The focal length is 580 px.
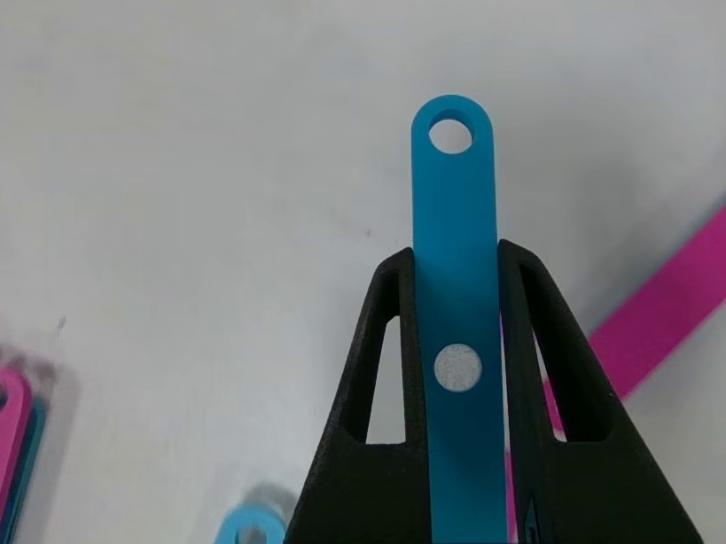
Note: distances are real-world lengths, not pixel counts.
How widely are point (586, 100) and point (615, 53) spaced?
1.9cm

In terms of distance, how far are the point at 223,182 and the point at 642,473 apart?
0.520 feet

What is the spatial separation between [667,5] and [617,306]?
0.10 m

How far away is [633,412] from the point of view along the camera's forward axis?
16.8cm

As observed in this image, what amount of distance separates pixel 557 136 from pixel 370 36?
0.07 m

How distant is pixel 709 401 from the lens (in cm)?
16.5

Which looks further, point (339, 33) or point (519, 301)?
point (339, 33)

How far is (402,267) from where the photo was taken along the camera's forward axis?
0.12 m

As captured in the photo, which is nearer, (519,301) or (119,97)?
(519,301)

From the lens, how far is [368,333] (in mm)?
108

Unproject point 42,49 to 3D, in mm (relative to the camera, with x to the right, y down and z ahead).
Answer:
(-112, -78, 214)

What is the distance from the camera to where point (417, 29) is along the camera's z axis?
196 mm

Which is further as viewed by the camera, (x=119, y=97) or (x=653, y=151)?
(x=119, y=97)

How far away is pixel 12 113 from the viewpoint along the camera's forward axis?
211mm

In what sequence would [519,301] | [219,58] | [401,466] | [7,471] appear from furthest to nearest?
1. [219,58]
2. [7,471]
3. [519,301]
4. [401,466]

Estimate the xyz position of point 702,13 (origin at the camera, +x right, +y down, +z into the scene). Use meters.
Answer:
(0.113, -0.086, 0.184)

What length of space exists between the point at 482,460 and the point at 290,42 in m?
0.15

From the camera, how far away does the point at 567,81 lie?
187 mm

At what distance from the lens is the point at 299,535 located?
0.243ft

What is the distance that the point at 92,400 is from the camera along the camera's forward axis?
191 millimetres

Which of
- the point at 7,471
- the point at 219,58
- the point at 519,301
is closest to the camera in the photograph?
the point at 519,301

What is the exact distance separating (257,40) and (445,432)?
15.0 cm

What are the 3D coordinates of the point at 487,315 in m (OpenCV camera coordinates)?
(0.026, 0.009, 0.120)
